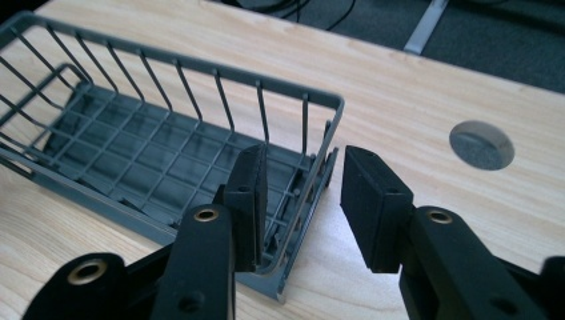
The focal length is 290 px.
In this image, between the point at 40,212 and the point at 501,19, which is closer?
the point at 40,212

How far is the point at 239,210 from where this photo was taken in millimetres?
76

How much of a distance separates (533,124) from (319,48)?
20.8cm

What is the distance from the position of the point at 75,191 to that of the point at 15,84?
170 millimetres

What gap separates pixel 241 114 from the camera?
27.4cm

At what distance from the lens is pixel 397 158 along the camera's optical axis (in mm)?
239

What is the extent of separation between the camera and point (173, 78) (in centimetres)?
30.3

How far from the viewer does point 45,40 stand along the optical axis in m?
0.346

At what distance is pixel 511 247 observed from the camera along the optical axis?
0.198 m

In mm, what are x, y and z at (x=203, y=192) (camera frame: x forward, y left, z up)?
(199, 54, -23)

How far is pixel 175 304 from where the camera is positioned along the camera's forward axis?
0.155 ft

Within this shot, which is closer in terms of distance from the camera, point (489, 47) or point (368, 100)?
point (368, 100)

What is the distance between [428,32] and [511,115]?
3.779 feet

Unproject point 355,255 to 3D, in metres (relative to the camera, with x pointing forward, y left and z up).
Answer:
(0.202, -0.051, -0.067)

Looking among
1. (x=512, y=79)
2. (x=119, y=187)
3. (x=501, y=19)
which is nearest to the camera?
(x=119, y=187)

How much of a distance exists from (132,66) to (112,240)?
0.637 feet

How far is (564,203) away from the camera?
211 mm
